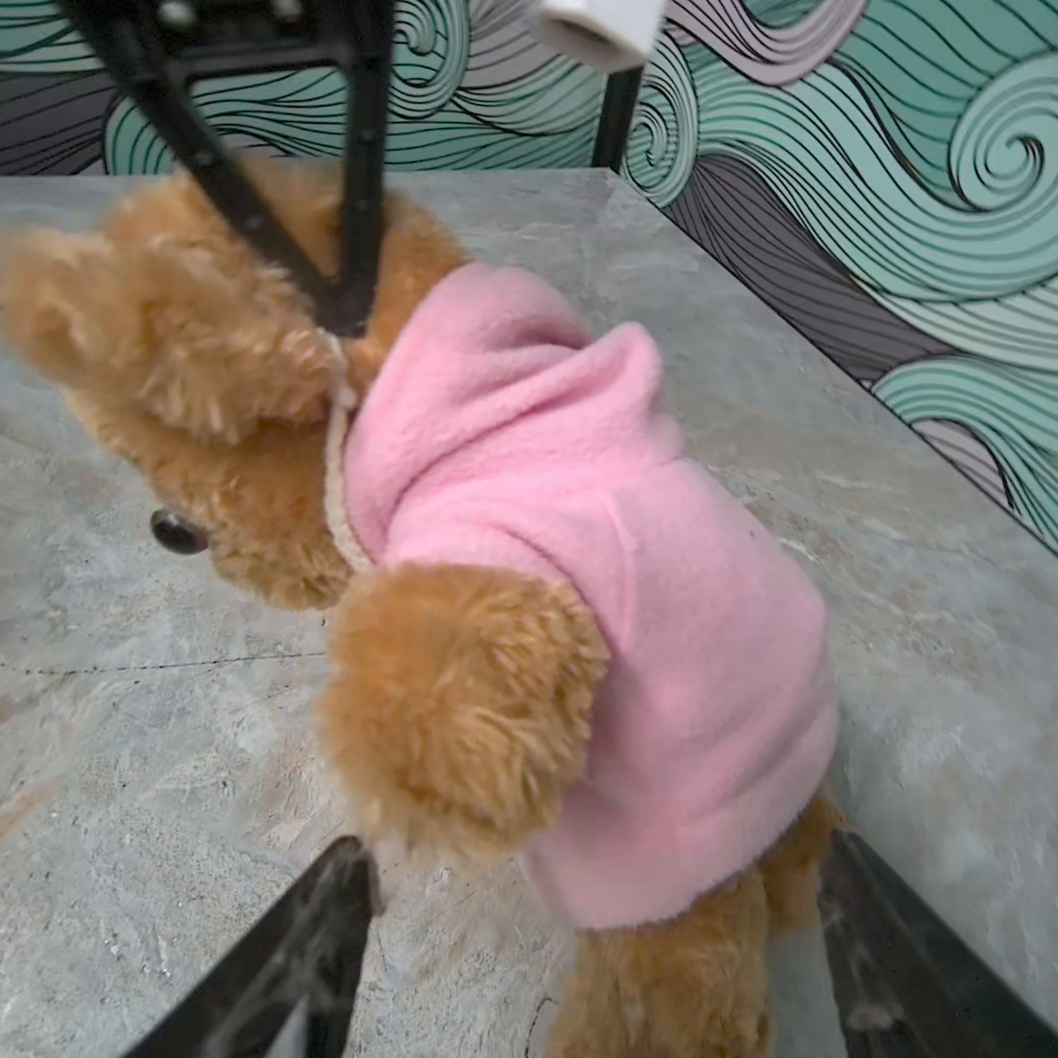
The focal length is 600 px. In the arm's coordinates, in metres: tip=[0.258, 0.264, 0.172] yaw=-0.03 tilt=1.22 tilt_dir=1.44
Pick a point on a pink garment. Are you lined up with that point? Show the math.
Pink garment: at (515, 451)
Where the gripper would land if lowered straight down: (462, 1005)
Offset right in the image: about -0.018 m, after correcting for the viewing angle (in raw pixels, the point is right of the landing spot)
Offset up in the image: about 0.091 m
Image right, in the arm's axes = (cos(yaw), sin(yaw)) = (cos(-0.03), sin(-0.03)) = (1.000, -0.030)
Image up, in the arm's axes = (-sin(yaw), cos(yaw)) = (0.030, 1.000)
Move = offset right * image right + offset up * image up = -0.018 * (1.000, -0.030) + 0.091 * (0.030, 1.000) = (-0.015, 0.092) m
Goal = tip + move = (0.258, 0.264) + (-0.015, 0.092) = (0.243, 0.356) m
Length of the move = sqrt((-0.015)^2 + 0.092^2) = 0.093 m
Lined up (within 0.02 m)? 0.093 >= 0.02, so no
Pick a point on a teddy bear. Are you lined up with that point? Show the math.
Teddy bear: at (574, 706)
Where the gripper would land if lowered straight down: (462, 1005)
Offset right in the image: about -0.001 m
Offset up in the image: about 0.027 m
Image right, in the arm's axes = (cos(yaw), sin(yaw)) = (cos(-0.03), sin(-0.03)) = (1.000, -0.030)
Image up, in the arm's axes = (-sin(yaw), cos(yaw)) = (0.030, 1.000)
Move = offset right * image right + offset up * image up = -0.001 * (1.000, -0.030) + 0.027 * (0.030, 1.000) = (0.000, 0.027) m
Goal = tip + move = (0.258, 0.264) + (0.000, 0.027) = (0.258, 0.291) m
Length of the move = sqrt(0.000^2 + 0.027^2) = 0.027 m
Lined up (within 0.02 m)? 0.027 >= 0.02, so no
